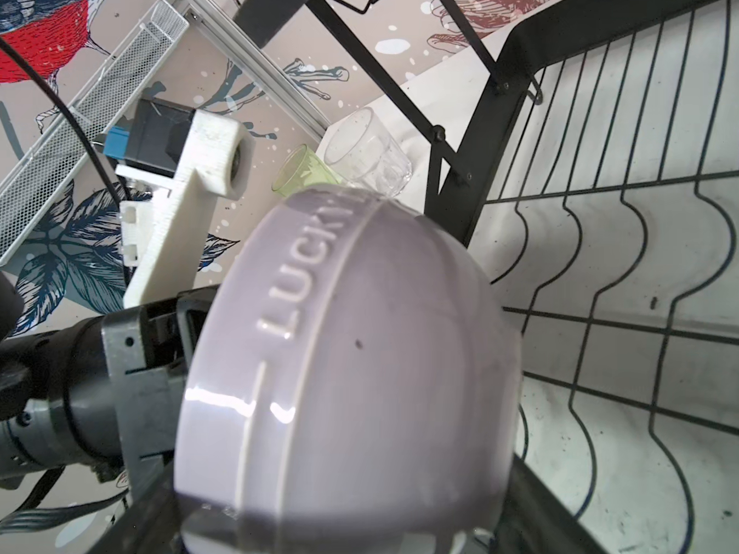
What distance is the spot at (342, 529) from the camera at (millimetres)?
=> Around 71 mm.
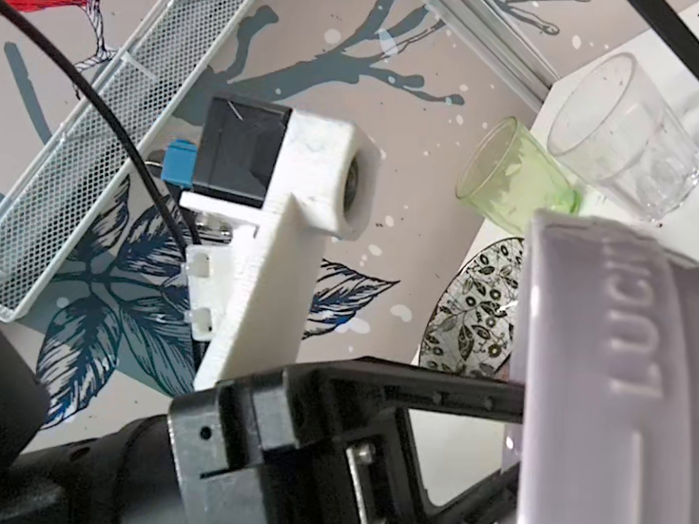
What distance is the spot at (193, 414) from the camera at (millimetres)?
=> Around 172 mm.
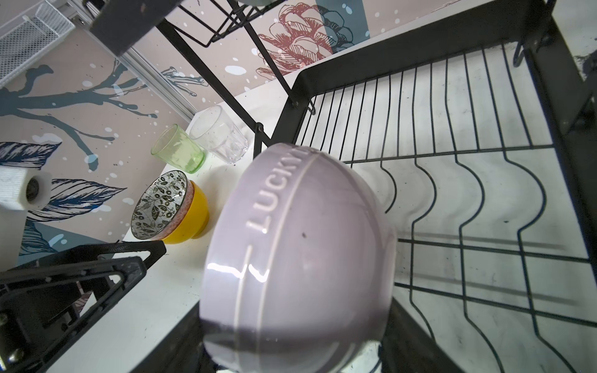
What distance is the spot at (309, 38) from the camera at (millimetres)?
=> Around 497 mm.
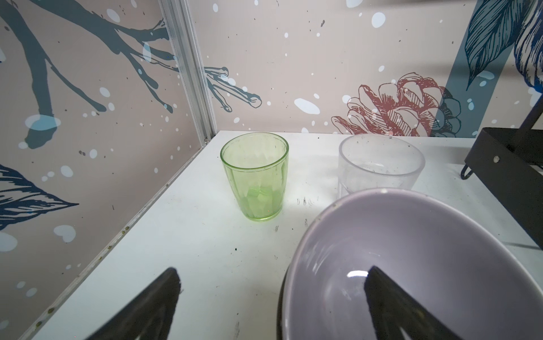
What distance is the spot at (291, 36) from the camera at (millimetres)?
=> Around 401 mm.
